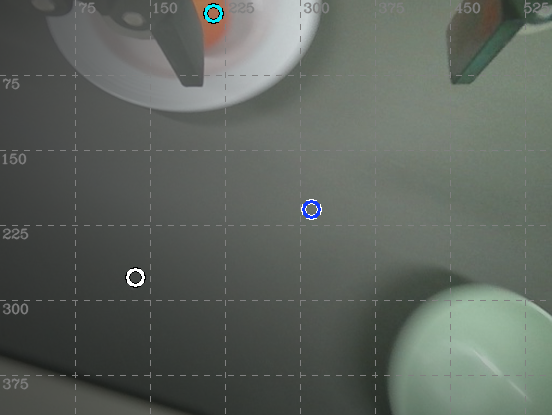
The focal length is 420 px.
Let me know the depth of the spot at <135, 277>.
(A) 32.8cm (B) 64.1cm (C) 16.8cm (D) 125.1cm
(A) 32.8cm
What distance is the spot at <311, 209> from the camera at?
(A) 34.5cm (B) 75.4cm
(A) 34.5cm
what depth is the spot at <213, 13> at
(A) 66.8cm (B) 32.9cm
(B) 32.9cm
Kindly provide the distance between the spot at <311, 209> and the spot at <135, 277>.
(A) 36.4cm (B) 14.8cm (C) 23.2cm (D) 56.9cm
(B) 14.8cm
